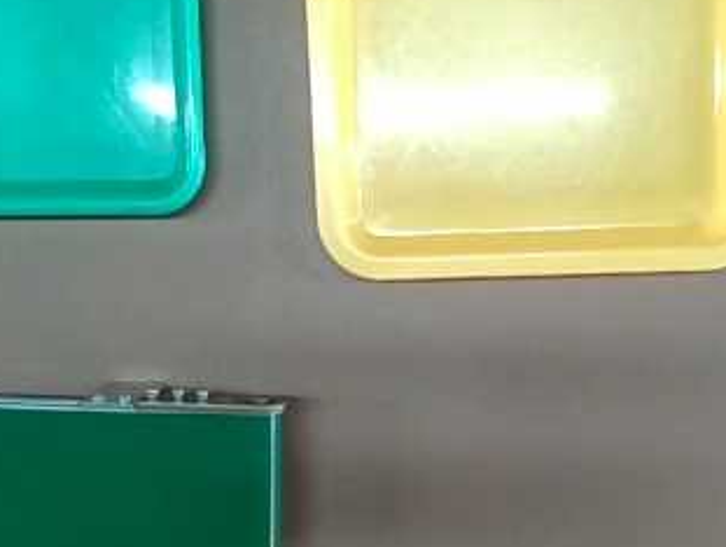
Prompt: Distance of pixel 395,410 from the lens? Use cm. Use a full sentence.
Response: Looking through the camera, pixel 395,410 is about 56.5 cm away.

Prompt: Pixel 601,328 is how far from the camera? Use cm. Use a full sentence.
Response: Pixel 601,328 lies at roughly 55.1 cm from the camera.

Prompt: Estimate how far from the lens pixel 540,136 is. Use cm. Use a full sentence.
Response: Pixel 540,136 has a depth from the camera of 54.6 cm.

